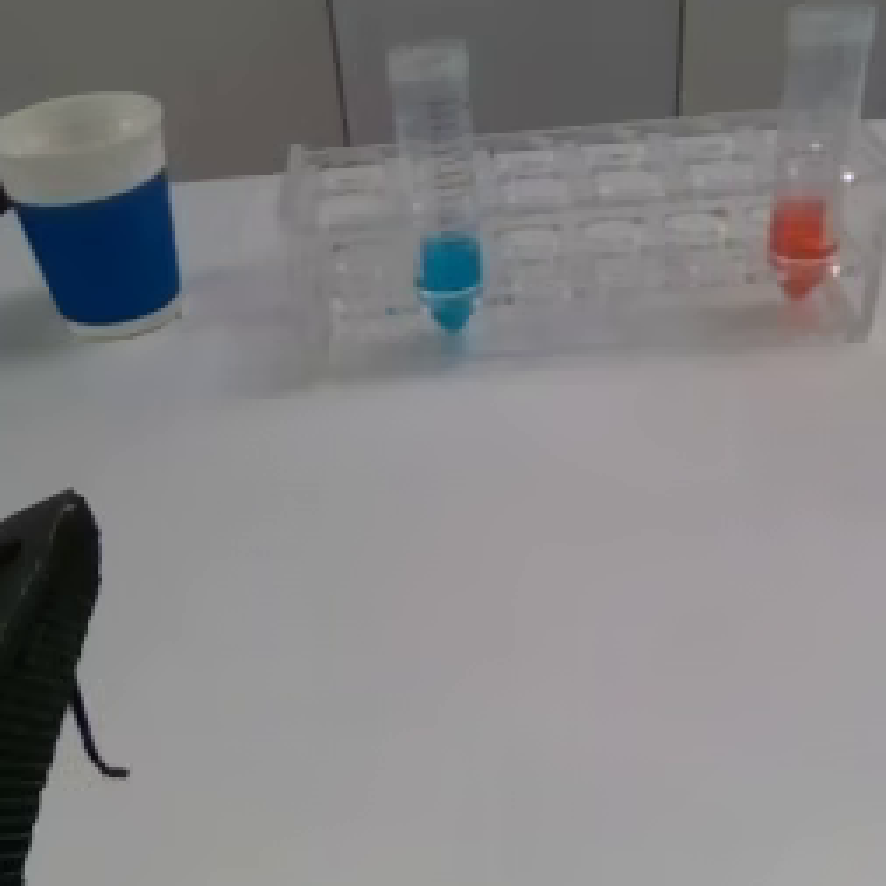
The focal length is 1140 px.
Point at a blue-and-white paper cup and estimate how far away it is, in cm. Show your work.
Position in the image: (78, 159)
Opposite edges: (68, 95), (95, 336)
Size in pixels = √((95 - 68)² + (336 - 95)²) = 243 px
Real size ≈ 10.7 cm
Distance = focal length · real size / size in pixels = 1140 · 10.7 / 243 = 50.2 cm
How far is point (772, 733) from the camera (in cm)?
31.4
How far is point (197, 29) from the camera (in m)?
1.237
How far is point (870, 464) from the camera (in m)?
0.402
